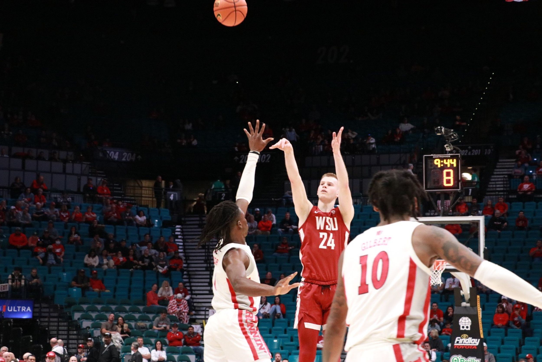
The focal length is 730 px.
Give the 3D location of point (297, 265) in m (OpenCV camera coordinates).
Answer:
(0.78, 2.49, 21.75)

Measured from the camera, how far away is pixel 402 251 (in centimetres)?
364

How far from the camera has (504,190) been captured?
23.1m

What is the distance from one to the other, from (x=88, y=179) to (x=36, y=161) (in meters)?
1.82

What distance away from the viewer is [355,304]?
374 cm

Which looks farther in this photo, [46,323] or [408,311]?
[46,323]

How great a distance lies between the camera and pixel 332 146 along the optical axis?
22.9 ft

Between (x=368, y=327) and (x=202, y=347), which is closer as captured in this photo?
(x=368, y=327)

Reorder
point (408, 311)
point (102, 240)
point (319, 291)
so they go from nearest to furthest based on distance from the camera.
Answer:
1. point (408, 311)
2. point (319, 291)
3. point (102, 240)

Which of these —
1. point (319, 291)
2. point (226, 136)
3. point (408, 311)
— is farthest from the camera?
point (226, 136)

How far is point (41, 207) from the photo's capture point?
73.5ft

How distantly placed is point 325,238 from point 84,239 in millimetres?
15913

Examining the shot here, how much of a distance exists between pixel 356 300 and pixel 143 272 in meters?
18.4

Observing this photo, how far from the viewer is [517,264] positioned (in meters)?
19.8

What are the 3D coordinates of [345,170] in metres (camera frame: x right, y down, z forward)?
(0.70, -0.10, 6.97)

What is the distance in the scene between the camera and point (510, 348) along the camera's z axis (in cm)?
1639

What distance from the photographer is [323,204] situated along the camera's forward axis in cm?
721

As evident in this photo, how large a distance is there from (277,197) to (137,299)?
316 inches

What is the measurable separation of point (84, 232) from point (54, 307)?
3.55 meters

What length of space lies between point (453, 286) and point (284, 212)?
7.31m

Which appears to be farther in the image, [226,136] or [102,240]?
[226,136]

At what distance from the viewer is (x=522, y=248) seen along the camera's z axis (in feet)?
67.0

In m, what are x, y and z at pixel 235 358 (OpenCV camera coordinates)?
(-0.27, 1.35, 5.57)
